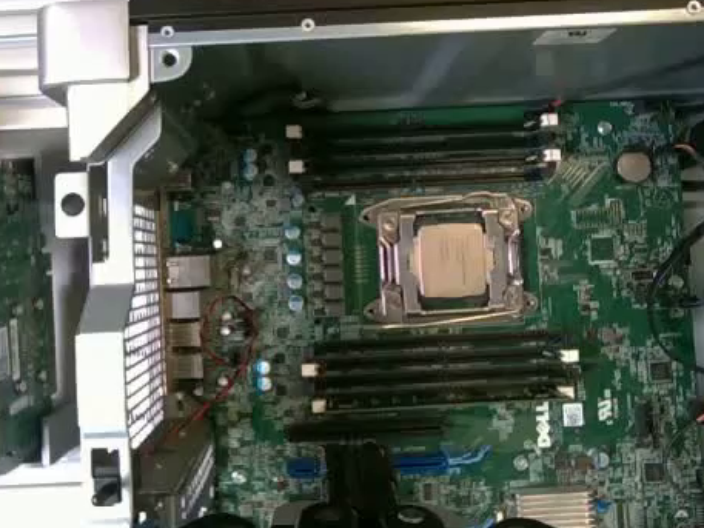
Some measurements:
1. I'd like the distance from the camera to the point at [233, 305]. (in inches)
14.0 in
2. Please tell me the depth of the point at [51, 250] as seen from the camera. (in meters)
0.360 m
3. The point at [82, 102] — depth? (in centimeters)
20.5 cm
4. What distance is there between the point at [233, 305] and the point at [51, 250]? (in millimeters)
120 mm
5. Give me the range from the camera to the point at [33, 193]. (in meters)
0.325 m
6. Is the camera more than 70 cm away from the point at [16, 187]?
no
